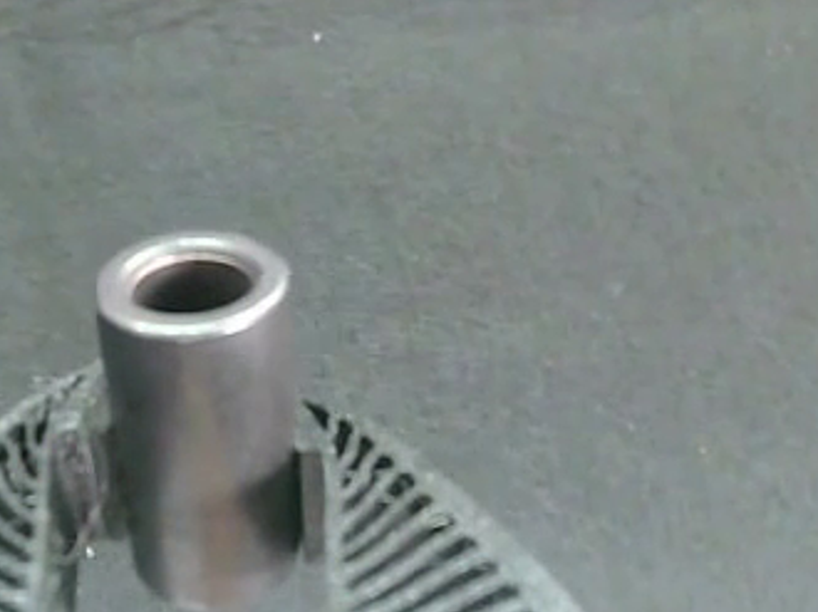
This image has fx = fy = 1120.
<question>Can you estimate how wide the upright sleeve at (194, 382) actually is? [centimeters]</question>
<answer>2.0 centimeters</answer>
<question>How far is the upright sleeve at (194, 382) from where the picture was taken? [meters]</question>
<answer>0.111 meters</answer>
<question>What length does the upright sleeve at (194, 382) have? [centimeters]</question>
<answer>4.2 centimeters</answer>
